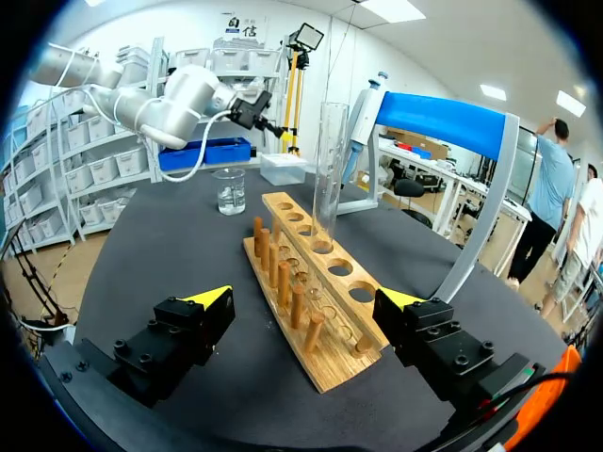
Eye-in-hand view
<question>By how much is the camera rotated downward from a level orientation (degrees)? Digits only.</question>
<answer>32</answer>
